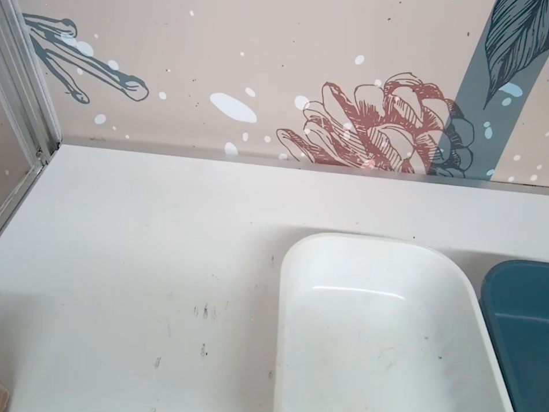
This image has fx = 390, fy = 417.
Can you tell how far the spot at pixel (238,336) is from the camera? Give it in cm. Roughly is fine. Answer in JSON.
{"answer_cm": 35}
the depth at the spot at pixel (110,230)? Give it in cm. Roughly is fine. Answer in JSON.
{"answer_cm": 43}
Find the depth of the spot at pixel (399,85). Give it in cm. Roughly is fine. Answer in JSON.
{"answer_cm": 50}
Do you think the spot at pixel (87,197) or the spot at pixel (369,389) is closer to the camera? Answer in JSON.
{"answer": "spot at pixel (369,389)"}
